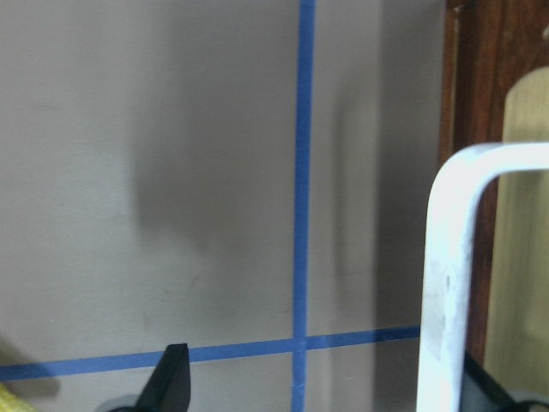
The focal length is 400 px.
- Measure the spot at pixel [91, 231] to the handle near [445, 274], straight line. Give it in mm. Digits only.
= 198
- Say whether the handle near [445, 274] is located less than 90 mm from the camera that shot this. Yes or no?
= No
- What's the camera's distance to the spot at pixel [503, 255], in mm? Digits only.
= 183
- If you measured straight from the spot at pixel [517, 388] to the spot at pixel [136, 60] with a ruler, what would you get, in mm? Digits only.
= 256
